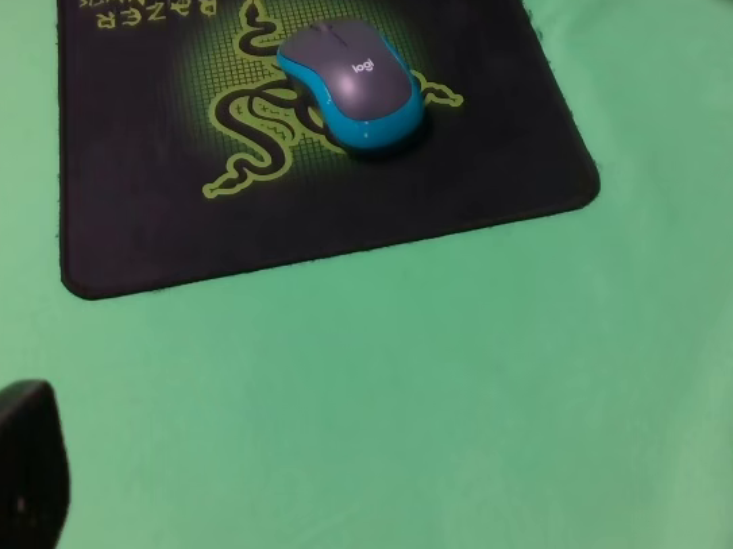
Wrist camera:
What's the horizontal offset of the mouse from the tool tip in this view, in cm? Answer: 1.1 cm to the left
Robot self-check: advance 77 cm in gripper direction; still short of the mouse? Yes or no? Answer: No
